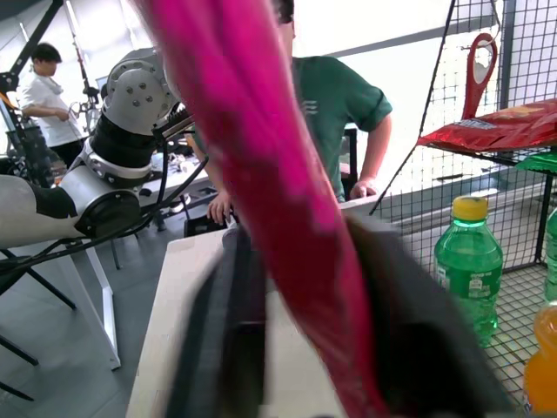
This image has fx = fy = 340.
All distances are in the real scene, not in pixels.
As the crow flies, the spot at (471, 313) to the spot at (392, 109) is 73.9 centimetres.
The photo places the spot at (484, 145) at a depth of 25.4 centimetres.
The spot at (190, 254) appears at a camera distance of 67.0 centimetres.
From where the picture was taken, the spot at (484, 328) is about 35.1 centimetres away.
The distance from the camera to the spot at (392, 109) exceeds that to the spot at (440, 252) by 61.8 centimetres.
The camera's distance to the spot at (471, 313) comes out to 33.9 centimetres.
